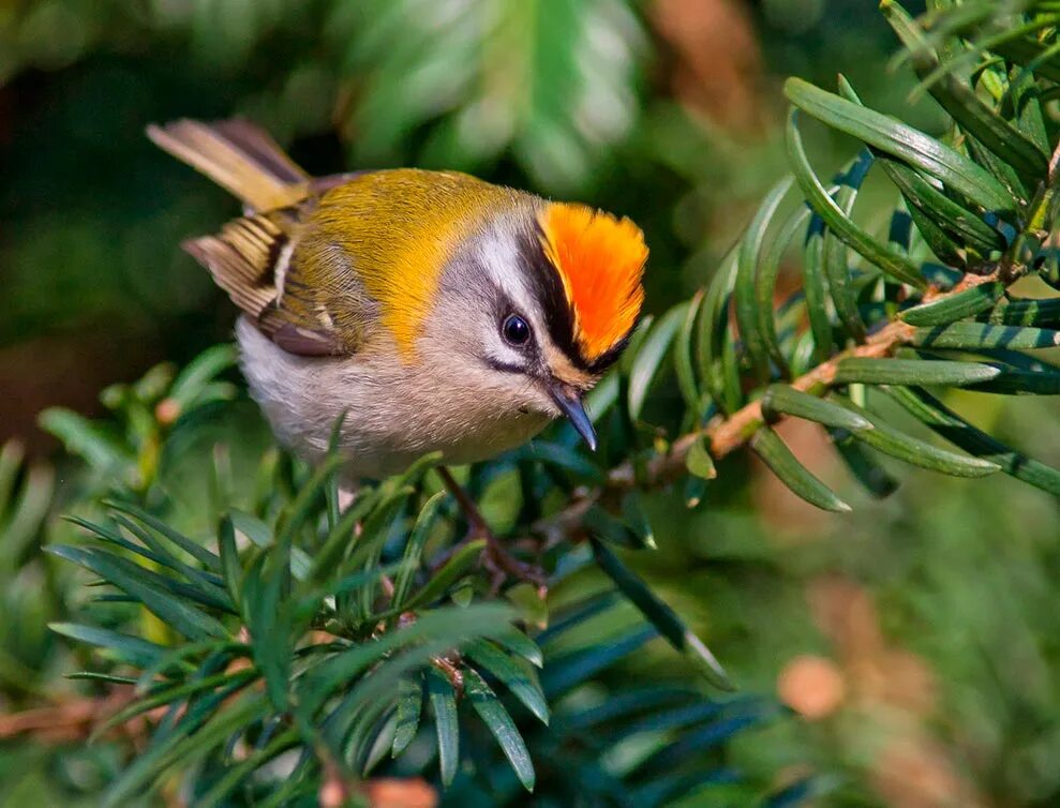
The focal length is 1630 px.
Edge to edge, how wide is the brown twig at 744,417?
3 millimeters.
How long would a straight line from the brown twig at 744,417 to the small bird at 408,300 be?
84 millimeters.
What would you say the width of the small bird at 408,300 is?
50 millimeters.
Estimate how far from the lens the brown twig at 744,417 is.
194 millimeters.
What depth would a depth sensor at the camera report for the small bird at 408,300?
262 millimeters.
